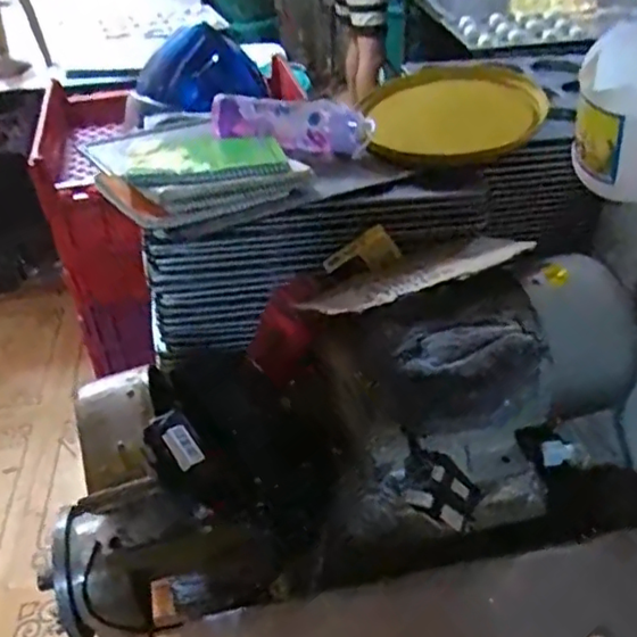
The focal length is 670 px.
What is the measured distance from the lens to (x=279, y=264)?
88.6 centimetres

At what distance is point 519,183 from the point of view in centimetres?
95.0

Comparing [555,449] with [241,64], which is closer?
[555,449]

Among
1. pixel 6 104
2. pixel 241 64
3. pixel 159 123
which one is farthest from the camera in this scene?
pixel 6 104

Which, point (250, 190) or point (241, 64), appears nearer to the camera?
point (250, 190)

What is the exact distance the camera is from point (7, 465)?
6.003ft

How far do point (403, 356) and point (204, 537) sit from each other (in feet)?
1.087

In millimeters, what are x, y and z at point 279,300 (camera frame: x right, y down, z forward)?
(-53, -24, 910)

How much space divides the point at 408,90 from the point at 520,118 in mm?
196

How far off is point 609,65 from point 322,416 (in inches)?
20.84

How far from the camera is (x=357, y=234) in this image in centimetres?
87.2

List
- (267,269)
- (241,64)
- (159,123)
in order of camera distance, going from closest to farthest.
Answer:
(267,269) → (159,123) → (241,64)

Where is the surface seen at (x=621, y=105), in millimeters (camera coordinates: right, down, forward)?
(332, -234, 733)

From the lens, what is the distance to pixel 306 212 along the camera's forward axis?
2.755 feet

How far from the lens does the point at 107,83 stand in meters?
1.903

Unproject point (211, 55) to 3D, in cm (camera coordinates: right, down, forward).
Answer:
(-19.3, -47.2, 119.8)

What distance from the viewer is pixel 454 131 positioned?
114.7 cm

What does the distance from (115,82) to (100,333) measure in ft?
2.544

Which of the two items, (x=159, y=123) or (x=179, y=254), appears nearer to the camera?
(x=179, y=254)

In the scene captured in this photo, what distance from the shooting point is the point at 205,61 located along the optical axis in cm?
120.1

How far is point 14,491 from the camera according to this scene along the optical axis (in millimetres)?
1811

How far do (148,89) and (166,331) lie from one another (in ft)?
2.006

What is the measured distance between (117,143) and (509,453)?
0.714 meters
